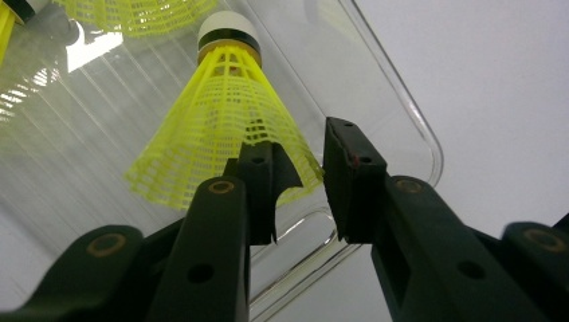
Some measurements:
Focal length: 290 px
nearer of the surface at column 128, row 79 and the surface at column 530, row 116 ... surface at column 128, row 79
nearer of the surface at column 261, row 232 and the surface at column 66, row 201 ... surface at column 261, row 232
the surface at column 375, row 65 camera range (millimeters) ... 156
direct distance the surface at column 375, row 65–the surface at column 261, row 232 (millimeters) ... 117
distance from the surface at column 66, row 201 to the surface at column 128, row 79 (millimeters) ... 65
